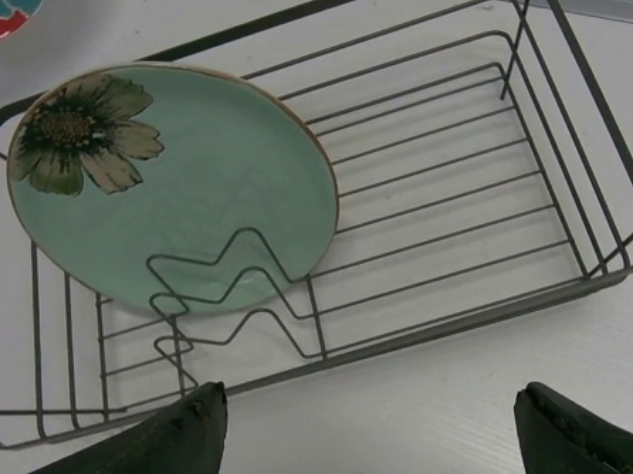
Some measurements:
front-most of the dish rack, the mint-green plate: mint-green plate
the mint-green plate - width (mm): 189
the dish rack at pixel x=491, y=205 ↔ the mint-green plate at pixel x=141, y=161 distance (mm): 248
